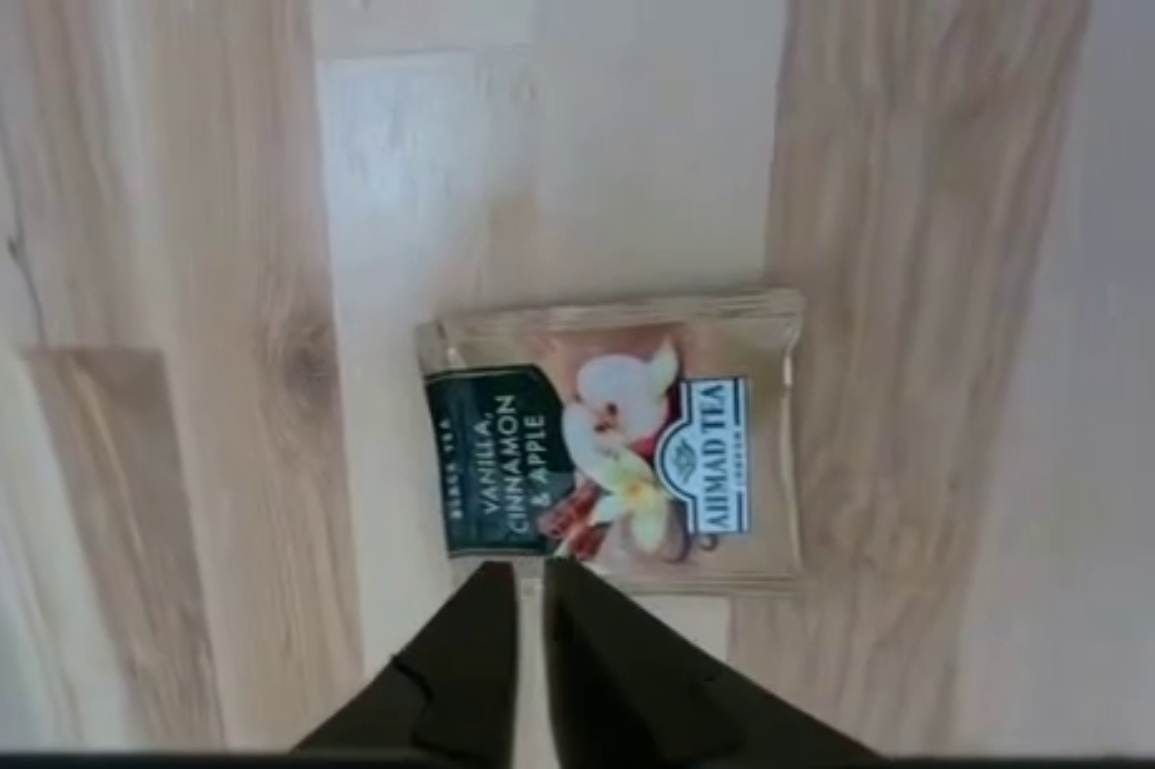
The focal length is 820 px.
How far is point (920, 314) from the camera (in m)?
0.151
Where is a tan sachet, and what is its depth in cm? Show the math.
Position in the image: (612, 414)
Edges: (437, 442), (790, 442)
Size in the image = 790 − 437 = 353 px
Real size ≈ 7.4 cm
Depth = focal length × real size / size in the image = 820 × 7.4 / 353 = 17.2 cm
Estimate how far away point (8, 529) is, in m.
0.223
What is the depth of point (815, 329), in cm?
15.6
